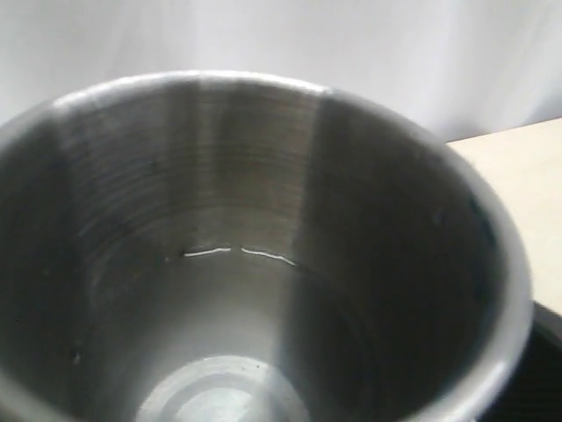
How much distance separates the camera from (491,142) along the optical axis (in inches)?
13.45

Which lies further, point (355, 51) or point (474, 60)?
point (474, 60)

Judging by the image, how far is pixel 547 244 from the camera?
255 millimetres

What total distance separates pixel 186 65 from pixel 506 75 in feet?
0.82

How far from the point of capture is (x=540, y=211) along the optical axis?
0.905ft

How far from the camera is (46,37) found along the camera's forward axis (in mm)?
173

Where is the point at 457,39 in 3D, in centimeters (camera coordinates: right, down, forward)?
(11.6, -9.9, 28.4)

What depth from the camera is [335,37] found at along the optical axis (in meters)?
0.24

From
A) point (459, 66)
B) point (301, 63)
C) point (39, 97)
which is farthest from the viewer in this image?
point (459, 66)

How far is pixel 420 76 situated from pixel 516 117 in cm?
13.5

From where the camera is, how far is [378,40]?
0.26m

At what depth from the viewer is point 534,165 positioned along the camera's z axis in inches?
12.41

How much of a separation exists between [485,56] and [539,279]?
0.16 metres

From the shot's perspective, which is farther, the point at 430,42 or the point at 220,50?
the point at 430,42

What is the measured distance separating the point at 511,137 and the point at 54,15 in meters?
0.33

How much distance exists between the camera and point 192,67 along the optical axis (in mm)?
210

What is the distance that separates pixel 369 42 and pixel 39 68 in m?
0.17

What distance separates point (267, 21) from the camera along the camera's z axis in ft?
0.70

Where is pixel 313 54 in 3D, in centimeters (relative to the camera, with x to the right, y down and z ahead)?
(1.9, -7.5, 23.9)

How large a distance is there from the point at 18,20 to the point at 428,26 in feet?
0.71

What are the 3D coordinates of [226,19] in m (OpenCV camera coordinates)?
(-0.025, -0.080, 0.203)

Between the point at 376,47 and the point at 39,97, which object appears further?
the point at 376,47

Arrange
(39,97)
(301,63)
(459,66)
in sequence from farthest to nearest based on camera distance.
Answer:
(459,66), (301,63), (39,97)
